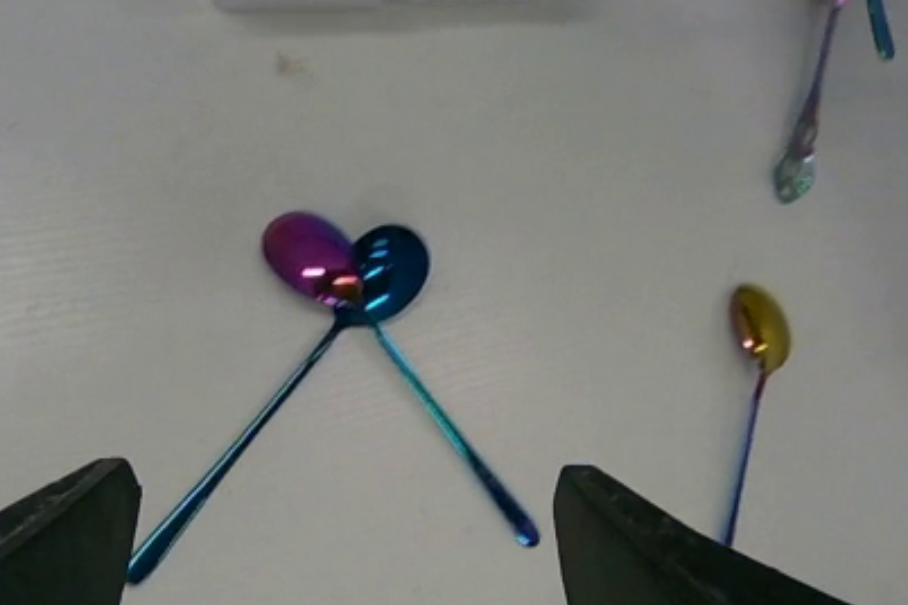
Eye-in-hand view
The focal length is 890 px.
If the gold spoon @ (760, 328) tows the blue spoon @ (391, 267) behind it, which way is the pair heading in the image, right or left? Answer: Right
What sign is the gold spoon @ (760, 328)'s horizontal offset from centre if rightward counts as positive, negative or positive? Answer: Positive
